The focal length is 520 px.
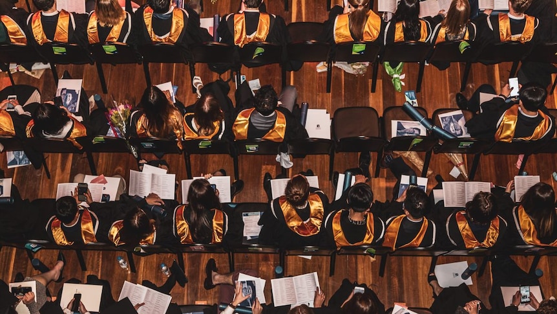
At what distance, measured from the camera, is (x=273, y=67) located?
6605mm

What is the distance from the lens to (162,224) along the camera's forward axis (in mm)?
5188

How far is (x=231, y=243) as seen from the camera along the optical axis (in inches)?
202

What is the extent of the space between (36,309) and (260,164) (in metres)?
2.76

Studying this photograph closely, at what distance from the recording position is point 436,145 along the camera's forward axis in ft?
18.2

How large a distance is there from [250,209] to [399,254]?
1.56m

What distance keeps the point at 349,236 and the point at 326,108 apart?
1.99 meters

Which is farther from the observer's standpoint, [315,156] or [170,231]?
[315,156]

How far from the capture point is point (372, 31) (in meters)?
5.76

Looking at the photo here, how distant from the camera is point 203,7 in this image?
274 inches

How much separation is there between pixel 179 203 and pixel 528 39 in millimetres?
4213

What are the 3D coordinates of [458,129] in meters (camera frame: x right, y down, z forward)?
(1.98, -0.31, 5.75)

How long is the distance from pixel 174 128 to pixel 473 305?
11.1 feet

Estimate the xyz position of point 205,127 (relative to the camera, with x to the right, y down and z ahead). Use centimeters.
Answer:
(-74, -30, 526)

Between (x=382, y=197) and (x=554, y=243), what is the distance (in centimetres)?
177

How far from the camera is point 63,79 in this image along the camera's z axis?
6223mm

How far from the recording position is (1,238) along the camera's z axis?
5051 millimetres

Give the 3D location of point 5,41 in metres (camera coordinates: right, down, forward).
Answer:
(-3.08, -1.30, 5.89)

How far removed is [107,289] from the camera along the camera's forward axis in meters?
5.39
